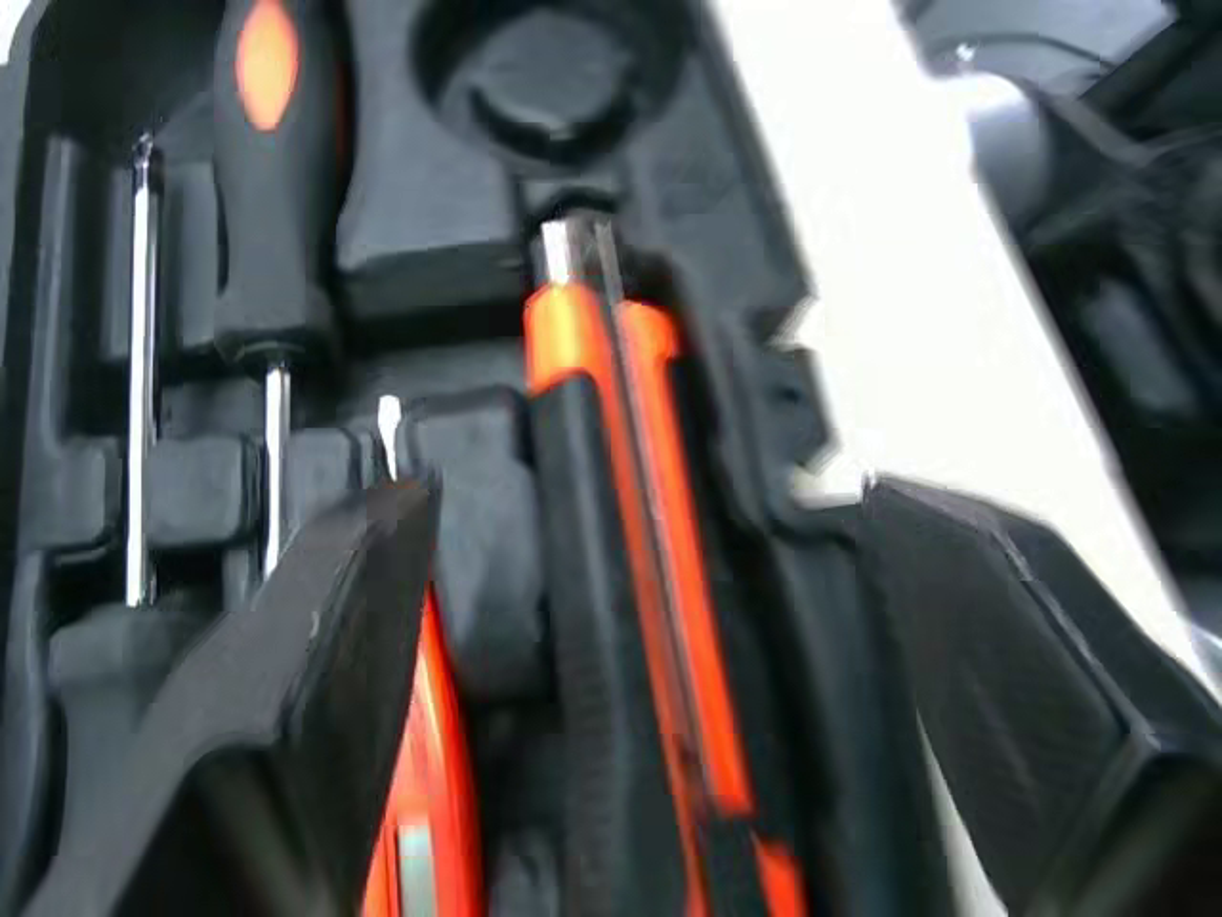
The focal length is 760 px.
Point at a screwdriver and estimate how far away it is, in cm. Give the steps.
Pixel: (273, 77)
Edge pixels: (224, 288), (323, 288)
Apparent size = 323 - 224 = 99 px
Real size ≈ 1.7 cm
Distance from the camera = focal length * real size / apparent size = 760 * 1.7 / 99 = 13.1 cm
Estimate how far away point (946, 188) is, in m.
0.194
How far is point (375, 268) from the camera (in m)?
0.134
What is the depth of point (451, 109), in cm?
14.9
